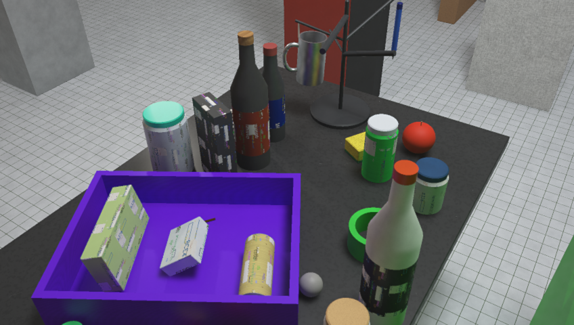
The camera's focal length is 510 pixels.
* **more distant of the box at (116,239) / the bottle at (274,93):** the bottle
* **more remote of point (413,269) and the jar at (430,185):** the jar at (430,185)
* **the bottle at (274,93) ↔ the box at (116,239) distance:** 46 cm
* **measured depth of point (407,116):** 127 cm
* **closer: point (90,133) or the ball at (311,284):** the ball at (311,284)
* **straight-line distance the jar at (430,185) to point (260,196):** 32 cm
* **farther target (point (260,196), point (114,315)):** point (260,196)
